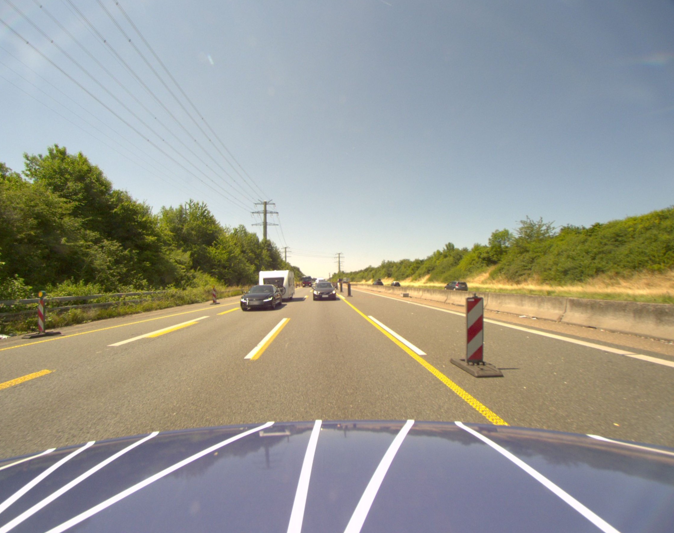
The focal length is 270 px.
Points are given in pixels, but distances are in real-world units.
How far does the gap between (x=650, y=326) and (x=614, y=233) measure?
112 ft

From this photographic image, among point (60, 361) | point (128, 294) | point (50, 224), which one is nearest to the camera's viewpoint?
point (60, 361)

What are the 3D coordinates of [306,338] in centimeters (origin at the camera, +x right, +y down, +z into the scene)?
(-93, 210, 768)

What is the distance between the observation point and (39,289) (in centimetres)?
1216

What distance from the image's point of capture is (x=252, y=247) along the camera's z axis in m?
70.5

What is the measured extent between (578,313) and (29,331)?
60.5ft

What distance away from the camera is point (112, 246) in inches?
777

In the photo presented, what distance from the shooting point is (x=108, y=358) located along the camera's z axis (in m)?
5.92

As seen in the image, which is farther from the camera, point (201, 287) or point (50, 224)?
point (201, 287)

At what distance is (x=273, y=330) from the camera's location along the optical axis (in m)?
9.08

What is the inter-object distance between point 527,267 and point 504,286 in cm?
619

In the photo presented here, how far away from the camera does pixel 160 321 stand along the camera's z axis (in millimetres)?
12017

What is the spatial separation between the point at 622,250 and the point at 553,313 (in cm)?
2991

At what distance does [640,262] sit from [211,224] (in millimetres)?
52480

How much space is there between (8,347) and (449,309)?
54.8 ft

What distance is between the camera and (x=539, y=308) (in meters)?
10.0

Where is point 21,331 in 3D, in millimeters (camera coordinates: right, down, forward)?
(-11294, 2307, 8797)

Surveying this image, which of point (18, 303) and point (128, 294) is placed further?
point (128, 294)

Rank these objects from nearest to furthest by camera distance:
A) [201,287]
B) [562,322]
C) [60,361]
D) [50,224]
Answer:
[60,361] → [562,322] → [50,224] → [201,287]

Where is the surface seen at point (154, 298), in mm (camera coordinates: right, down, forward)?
(-12423, 2175, 17412)

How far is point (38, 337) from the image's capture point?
873cm

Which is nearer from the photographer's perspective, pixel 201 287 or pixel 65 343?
pixel 65 343

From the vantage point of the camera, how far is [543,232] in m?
46.0
